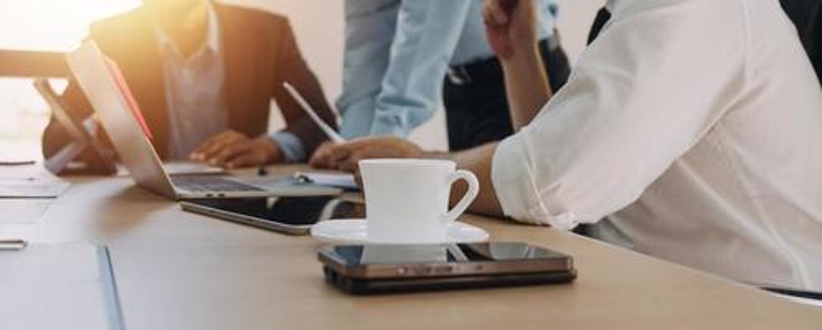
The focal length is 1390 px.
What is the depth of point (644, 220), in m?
1.285
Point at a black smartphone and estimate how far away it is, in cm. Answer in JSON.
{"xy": [441, 266], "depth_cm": 86.2}
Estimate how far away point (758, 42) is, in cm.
119.0
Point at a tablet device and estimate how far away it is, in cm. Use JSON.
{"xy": [276, 212], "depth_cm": 119.4}
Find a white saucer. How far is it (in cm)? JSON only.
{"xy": [360, 236], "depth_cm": 102.3}
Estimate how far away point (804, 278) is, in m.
1.213
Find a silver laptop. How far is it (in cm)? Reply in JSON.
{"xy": [142, 149], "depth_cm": 129.6}
